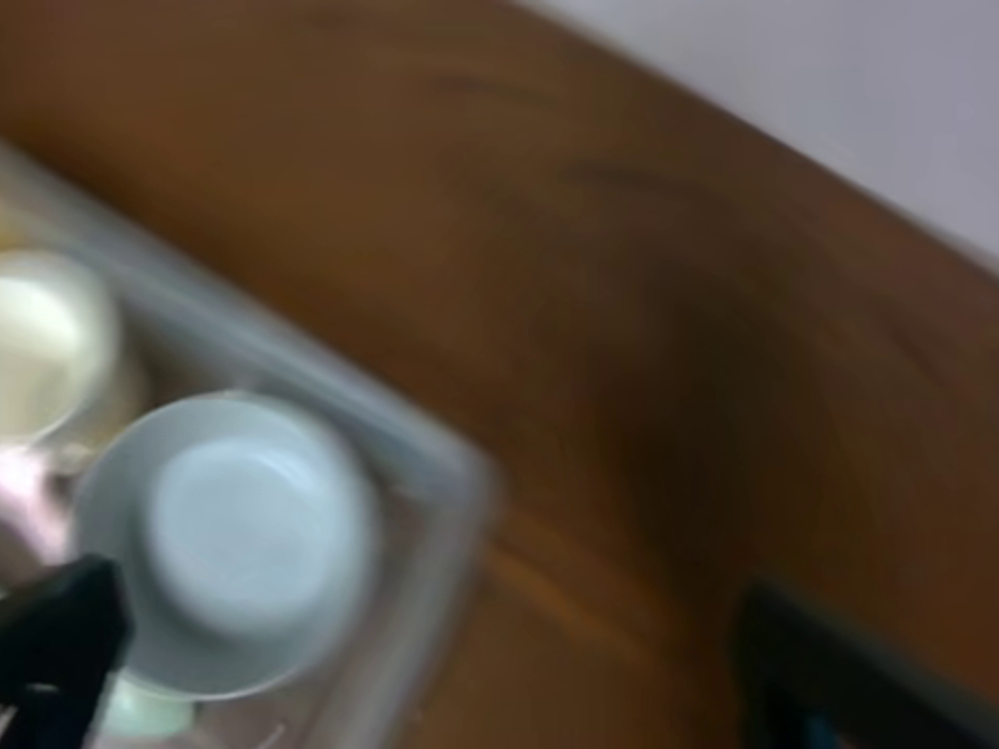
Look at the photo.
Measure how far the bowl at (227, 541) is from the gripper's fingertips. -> Roughly 0.249 metres.
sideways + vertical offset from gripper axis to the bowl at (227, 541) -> Left 0.092 metres, then down 0.136 metres.
